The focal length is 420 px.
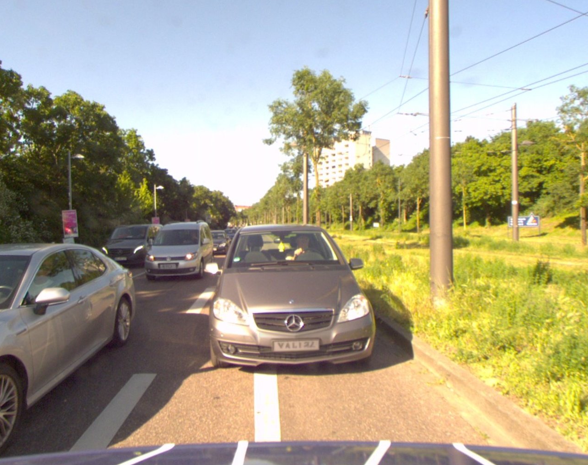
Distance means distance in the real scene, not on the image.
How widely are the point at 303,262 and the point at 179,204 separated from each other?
57029 millimetres

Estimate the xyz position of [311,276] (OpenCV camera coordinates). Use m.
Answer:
(0.15, 0.51, 4.95)

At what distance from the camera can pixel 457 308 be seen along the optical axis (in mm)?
6617

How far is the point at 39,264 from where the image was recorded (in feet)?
13.0

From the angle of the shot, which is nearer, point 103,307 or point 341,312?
point 341,312

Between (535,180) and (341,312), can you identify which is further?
(535,180)

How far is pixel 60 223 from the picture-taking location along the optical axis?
1055 inches

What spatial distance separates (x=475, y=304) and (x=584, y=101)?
18.7 metres

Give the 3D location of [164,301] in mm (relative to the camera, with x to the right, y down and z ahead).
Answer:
(-3121, 1615, 9559)

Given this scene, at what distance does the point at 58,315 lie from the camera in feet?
10.9

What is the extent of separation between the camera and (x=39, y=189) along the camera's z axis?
87.0 feet

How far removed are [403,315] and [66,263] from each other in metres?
4.81

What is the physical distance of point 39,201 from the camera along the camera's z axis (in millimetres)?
30483

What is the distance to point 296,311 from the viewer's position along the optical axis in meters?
4.30

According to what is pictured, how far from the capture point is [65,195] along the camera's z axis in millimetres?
28191

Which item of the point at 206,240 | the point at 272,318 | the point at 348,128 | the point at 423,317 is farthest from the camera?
the point at 348,128

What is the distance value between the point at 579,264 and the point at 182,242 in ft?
47.1

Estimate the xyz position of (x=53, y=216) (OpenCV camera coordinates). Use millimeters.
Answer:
(-16808, -1143, 27146)

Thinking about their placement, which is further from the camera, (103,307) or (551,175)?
(551,175)

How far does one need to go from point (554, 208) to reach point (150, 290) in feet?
135

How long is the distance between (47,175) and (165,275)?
20128 millimetres

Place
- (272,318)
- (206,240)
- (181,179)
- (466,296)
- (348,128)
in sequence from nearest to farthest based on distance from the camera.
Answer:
(272,318) < (466,296) < (206,240) < (348,128) < (181,179)

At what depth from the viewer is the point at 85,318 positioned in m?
4.30
